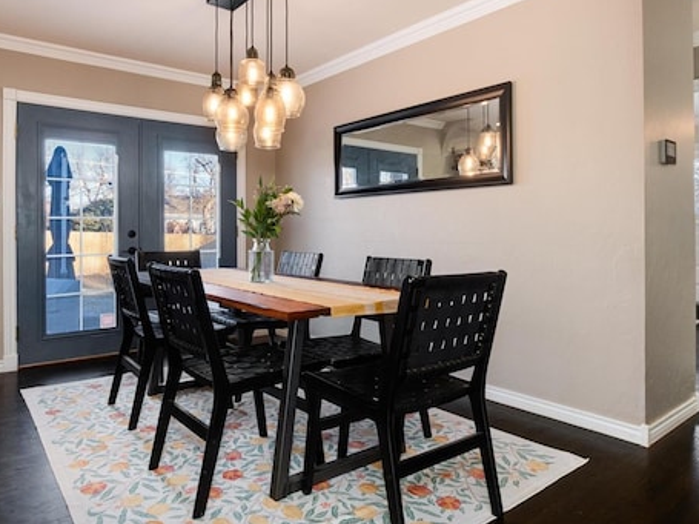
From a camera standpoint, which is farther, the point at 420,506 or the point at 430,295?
the point at 420,506

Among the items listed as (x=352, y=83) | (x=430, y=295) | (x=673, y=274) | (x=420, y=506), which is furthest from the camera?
(x=352, y=83)

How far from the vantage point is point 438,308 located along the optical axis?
63.2 inches

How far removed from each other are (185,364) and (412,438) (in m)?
1.17

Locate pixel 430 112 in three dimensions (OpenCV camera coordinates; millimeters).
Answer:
(561, -1034, 3424)

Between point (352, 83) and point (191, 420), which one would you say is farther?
point (352, 83)

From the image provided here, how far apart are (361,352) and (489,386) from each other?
1.16 m

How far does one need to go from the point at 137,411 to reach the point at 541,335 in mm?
2240

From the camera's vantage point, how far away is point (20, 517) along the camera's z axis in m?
1.81

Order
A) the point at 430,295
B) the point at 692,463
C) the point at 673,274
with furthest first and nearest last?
1. the point at 673,274
2. the point at 692,463
3. the point at 430,295

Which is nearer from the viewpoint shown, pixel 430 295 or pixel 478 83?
pixel 430 295

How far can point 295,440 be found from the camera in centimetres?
249

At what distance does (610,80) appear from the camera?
8.34ft

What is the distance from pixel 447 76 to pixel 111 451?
2.94 meters

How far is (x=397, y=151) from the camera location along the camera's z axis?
3.70 meters

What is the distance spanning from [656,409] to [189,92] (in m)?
4.22

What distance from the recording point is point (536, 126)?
2868mm

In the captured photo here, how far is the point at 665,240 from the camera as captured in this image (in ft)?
8.70

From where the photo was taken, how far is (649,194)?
98.4 inches

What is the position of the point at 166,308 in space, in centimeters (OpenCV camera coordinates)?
(-75, 19, 205)

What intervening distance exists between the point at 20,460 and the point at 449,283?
207 cm

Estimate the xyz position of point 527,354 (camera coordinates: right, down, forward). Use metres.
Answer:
(1.04, 0.54, 2.98)

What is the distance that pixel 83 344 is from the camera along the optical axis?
4.01 metres
